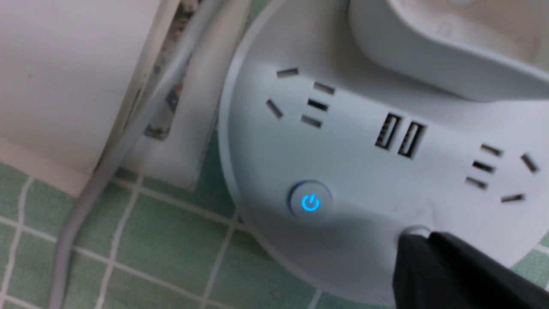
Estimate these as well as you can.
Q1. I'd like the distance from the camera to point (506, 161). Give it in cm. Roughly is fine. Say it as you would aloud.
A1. fourteen centimetres

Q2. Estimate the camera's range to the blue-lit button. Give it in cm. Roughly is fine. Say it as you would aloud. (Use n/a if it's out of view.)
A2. fourteen centimetres

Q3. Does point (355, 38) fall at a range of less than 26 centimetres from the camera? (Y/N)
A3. Y

